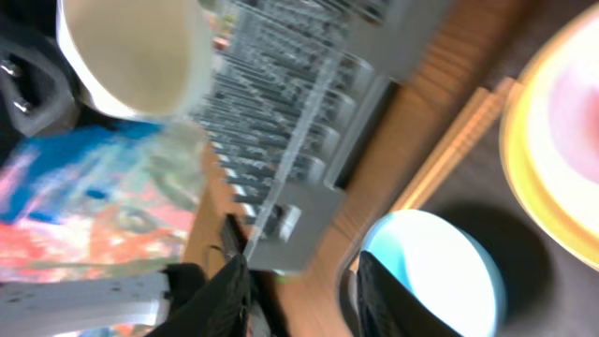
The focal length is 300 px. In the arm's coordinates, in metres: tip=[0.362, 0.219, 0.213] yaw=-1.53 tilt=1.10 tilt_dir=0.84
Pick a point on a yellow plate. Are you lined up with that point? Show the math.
Yellow plate: pixel (554, 220)
Where the gripper would land, going straight down: (548, 259)
Offset right in the image ~ 0.011 m
Offset up in the image ~ 0.027 m
Image right, in the arm's axes = (cos(yaw), sin(yaw)) = (cos(-1.53), sin(-1.53)) = (0.041, -0.999)
Image up, in the arm's axes = (-sin(yaw), cos(yaw)) = (0.999, 0.041)
Move = offset right * image right + offset up * image up = 0.011 * (0.041, -0.999) + 0.027 * (0.999, 0.041) = (0.027, -0.010) m
Target = tip + move = (0.362, 0.219) + (0.027, -0.010) = (0.389, 0.209) m
Length of the move = sqrt(0.027**2 + (-0.010)**2) = 0.029 m
Lined up (within 0.02 m)? 0.029 >= 0.02, so no
